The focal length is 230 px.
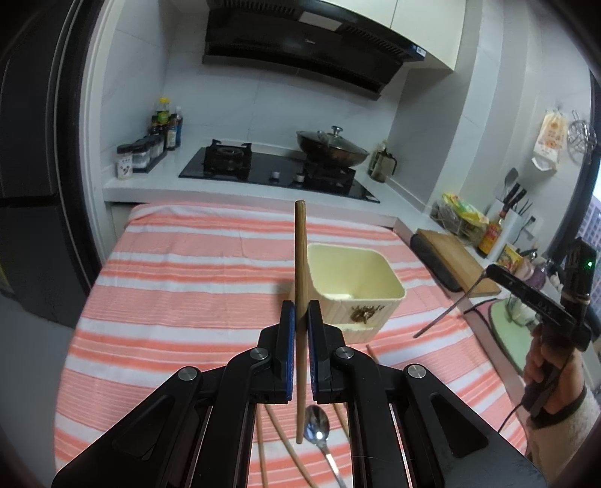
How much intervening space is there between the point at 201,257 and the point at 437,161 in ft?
3.286

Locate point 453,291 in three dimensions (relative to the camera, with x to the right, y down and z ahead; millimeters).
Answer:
(427, 119, 530)

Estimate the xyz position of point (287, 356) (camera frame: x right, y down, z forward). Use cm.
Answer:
(-0.4, 3.8, 7.5)

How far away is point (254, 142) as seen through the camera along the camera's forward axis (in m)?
1.089

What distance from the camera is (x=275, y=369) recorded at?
0.071 m

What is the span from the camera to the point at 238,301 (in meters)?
0.405

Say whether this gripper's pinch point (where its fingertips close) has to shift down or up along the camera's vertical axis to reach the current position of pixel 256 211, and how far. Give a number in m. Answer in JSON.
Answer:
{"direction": "up", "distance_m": 0.139}

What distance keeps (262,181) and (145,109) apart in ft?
2.049

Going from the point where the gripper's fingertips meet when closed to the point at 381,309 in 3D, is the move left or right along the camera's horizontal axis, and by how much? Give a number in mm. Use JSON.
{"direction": "right", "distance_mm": 128}

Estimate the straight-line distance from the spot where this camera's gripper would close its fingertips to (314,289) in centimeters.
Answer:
17.9

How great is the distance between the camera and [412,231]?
73.4 centimetres

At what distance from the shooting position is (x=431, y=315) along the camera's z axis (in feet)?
1.586

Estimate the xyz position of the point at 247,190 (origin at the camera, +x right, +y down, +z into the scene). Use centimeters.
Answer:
(-15.4, -17.7, 67.7)

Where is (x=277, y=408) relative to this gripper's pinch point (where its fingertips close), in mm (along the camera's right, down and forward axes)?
(-30, 188, 134)

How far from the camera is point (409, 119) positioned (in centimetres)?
100.3

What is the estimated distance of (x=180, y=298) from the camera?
37.2cm

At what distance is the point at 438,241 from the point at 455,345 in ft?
1.218

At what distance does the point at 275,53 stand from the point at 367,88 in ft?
1.577

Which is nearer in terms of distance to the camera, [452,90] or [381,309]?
[381,309]

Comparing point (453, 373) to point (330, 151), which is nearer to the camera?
point (453, 373)

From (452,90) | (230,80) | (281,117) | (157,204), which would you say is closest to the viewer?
(157,204)

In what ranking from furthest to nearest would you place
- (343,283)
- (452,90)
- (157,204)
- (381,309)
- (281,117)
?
(281,117)
(452,90)
(157,204)
(343,283)
(381,309)

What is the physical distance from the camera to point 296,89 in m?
0.958

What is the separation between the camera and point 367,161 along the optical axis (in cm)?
127.2

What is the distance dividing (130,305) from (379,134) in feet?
4.525

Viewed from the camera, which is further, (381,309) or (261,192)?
(261,192)

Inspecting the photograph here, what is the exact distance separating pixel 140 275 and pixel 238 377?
434 millimetres
